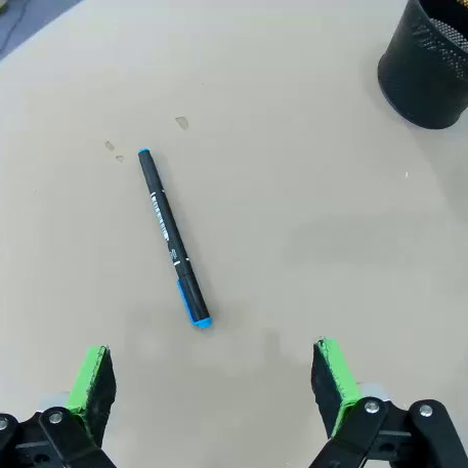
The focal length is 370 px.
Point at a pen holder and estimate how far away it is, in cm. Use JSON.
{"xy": [450, 46], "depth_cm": 15.0}
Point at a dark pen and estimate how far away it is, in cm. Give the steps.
Location: (187, 284)
Edges: (139, 150), (203, 327)
Size in pixels = sqrt((203 - 139)**2 + (327 - 150)**2) = 188 px
Actual size ~ 13.1 cm
Distance from the camera = focal length * actual size / size in pixels = 370 * 13.1 / 188 = 25.8 cm
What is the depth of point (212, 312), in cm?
24.6
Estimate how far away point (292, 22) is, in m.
0.263
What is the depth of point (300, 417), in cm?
22.9
